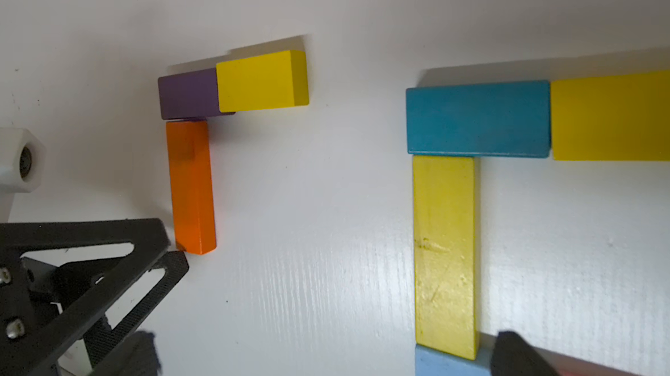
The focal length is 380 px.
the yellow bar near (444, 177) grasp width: 1.1 inches
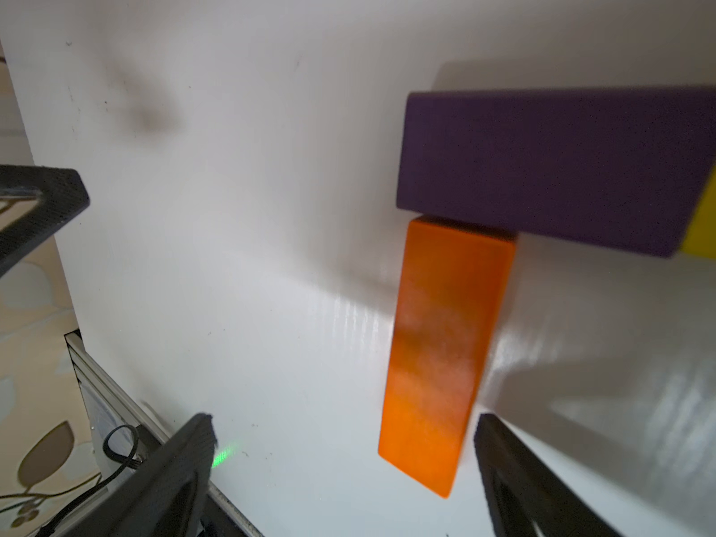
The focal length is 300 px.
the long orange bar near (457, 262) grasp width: 1.0 inches
